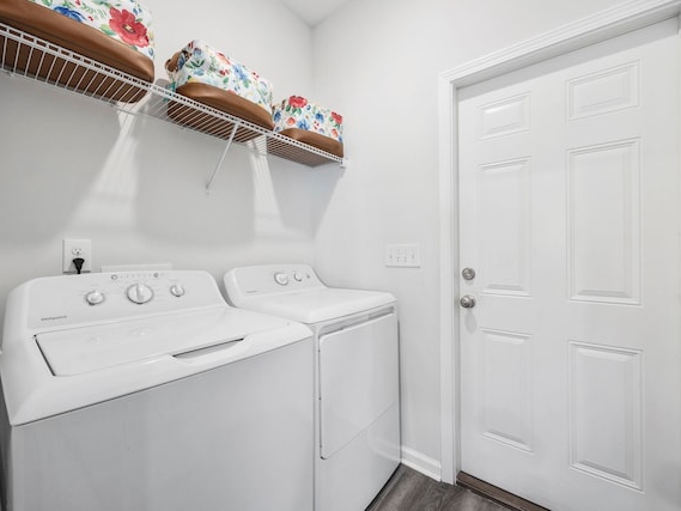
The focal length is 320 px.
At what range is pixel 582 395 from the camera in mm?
1277

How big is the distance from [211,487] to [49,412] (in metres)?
0.41

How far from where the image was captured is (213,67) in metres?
1.20

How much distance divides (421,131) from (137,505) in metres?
1.74

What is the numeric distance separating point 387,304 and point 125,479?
118 cm

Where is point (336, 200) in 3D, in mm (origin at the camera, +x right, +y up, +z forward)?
(-23, 345, 1982)

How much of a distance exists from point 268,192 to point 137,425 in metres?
1.38

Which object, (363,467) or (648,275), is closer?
(648,275)

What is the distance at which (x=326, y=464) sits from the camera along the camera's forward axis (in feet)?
3.81

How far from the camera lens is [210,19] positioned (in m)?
1.55

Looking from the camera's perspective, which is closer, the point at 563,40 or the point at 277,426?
the point at 277,426

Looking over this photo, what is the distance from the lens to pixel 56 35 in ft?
2.84

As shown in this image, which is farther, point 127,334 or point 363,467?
point 363,467

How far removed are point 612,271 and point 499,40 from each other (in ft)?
3.57

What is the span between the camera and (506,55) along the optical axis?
4.50ft

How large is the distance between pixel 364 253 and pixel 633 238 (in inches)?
46.1

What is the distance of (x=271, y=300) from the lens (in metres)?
1.40

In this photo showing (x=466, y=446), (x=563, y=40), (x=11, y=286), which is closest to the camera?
(x=11, y=286)

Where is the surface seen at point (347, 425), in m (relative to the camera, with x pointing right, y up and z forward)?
(0.03, -0.68, 1.27)

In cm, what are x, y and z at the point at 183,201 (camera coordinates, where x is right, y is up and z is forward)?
(-73, 25, 147)

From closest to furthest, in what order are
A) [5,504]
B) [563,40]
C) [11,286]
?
[5,504] → [11,286] → [563,40]

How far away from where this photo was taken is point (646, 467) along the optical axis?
3.81ft

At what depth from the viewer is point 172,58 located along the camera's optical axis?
130cm
